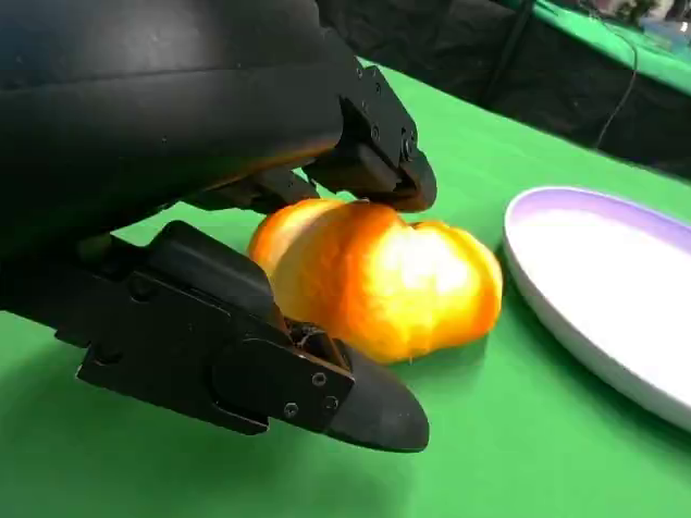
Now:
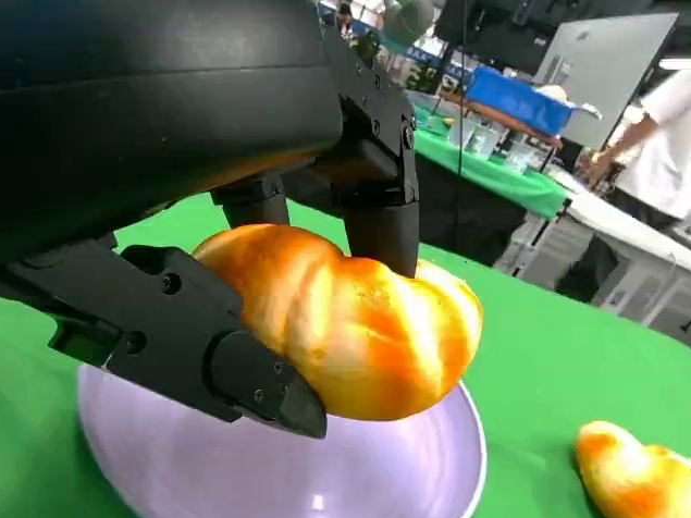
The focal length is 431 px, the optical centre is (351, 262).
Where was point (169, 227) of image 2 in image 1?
[476, 157]
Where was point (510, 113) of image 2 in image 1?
out of view
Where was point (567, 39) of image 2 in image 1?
out of view
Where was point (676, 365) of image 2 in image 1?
out of view
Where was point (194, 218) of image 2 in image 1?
[489, 150]
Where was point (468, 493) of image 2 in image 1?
out of view
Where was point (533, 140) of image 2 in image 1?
out of view
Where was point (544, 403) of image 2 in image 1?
out of view
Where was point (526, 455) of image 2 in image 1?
out of view
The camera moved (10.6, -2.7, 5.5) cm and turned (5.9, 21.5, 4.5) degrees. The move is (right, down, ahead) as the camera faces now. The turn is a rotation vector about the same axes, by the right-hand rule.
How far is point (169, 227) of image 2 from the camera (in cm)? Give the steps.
Same point in image 1: (476, 157)
Lens distortion: small
Without the rotation = (476, 157) rotated by (-5.9, -21.5, -4.5) degrees = (304, 203)
Parallax in x = 304 - 169 = 135 px
Pixels from centre = 304 - 351 = -47 px
Depth = (focal length * move right - pixels from centre * move ahead) / parallax = (431 * 10.6 - (-47) * 5.5) / 135 = (4568.6 - (-258.5)) / 135 = 4827.1 / 135 = 35.8 cm
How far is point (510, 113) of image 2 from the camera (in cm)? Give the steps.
Same point in image 1: out of view, so can't triangulate
Estimated depth ~ 98.0 cm
